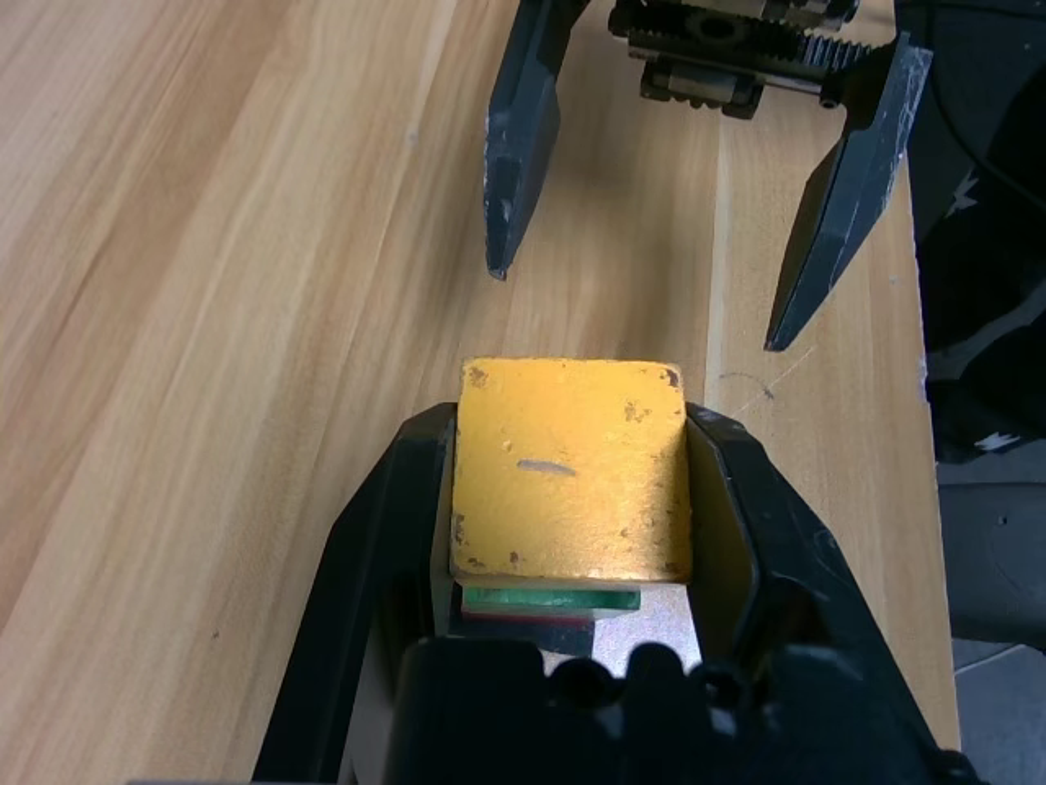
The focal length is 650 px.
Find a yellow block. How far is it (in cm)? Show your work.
Location: (572, 491)
Edges: (571, 360), (571, 584)
Apparent size = 584 - 360 = 224 px
Real size ≈ 3.7 cm
Depth = focal length * real size / apparent size = 650 * 3.7 / 224 = 10.7 cm
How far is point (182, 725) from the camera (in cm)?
19.4
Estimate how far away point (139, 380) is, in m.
0.236
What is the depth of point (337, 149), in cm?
28.4
